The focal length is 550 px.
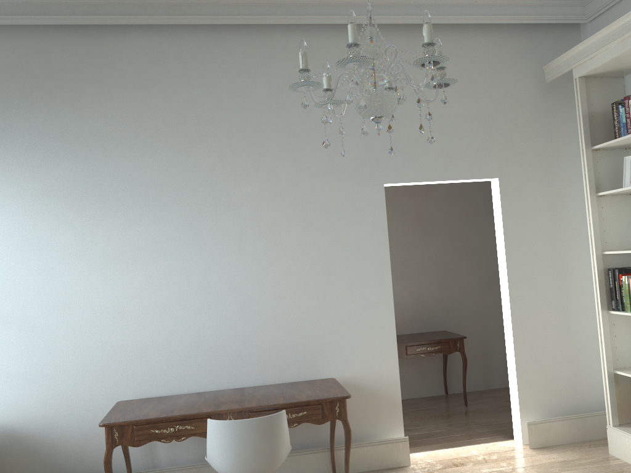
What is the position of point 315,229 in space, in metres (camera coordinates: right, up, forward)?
(0.00, 0.05, 3.91)

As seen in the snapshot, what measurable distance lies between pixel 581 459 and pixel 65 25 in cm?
458

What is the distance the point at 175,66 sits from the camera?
3.82 metres

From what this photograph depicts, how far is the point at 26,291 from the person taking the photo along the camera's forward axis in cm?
358

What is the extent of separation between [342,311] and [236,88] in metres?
1.76

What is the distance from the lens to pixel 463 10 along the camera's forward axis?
4072 millimetres

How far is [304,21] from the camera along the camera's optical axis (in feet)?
12.8

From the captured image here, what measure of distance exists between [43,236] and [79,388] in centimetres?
103

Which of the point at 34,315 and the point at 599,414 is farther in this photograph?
the point at 599,414

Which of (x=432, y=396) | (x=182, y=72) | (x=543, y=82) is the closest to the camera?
(x=182, y=72)

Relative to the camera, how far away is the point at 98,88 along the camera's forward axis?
12.2ft

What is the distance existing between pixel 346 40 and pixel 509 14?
127 centimetres

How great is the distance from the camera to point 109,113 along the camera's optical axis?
373cm

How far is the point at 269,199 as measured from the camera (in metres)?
3.87

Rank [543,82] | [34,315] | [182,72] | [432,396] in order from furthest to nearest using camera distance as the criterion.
[432,396] → [543,82] → [182,72] → [34,315]

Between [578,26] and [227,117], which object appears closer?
[227,117]

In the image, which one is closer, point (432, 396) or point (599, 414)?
point (599, 414)

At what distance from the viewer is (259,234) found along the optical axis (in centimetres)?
385

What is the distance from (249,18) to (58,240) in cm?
200

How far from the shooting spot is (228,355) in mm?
3764

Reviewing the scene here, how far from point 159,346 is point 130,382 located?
294 millimetres

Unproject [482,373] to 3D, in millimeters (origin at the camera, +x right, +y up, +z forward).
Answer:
(1753, -1442, 5748)

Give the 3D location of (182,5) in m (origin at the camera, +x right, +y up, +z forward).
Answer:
(-0.91, 1.58, 3.74)
